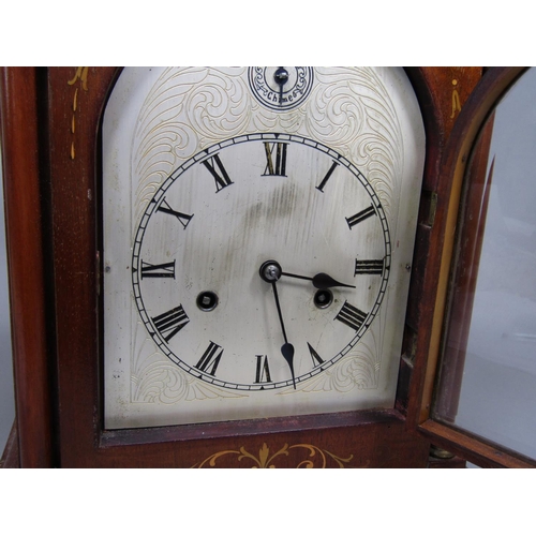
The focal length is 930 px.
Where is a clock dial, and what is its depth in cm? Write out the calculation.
Location: (254, 241)
Opposite edges: (206, 421), (306, 68)
Size in pixels = sqrt((306 - 206)^2 + (421 - 68)^2) = 367 px
Physical size: about 21.8 cm
Depth = focal length * physical size / size in pixels = 930 * 21.8 / 367 = 55.2 cm
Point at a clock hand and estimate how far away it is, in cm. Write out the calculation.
Location: (272, 279)
Opposite edges: (268, 261), (295, 388)
Size in pixels = sqrt((295 - 268)^2 + (388 - 261)^2) = 130 px
Physical size: about 7.7 cm
Depth = focal length * physical size / size in pixels = 930 * 7.7 / 130 = 55.1 cm
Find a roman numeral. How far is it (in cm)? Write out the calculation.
Location: (218, 173)
Opposite edges: (210, 157), (225, 187)
Size in pixels = sqrt((225 - 210)^2 + (187 - 157)^2) = 34 px
Physical size: about 1.9 cm
Depth = focal length * physical size / size in pixels = 930 * 1.9 / 34 = 52.0 cm
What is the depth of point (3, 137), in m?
0.49
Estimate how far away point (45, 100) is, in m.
0.50
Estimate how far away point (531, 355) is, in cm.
55.9
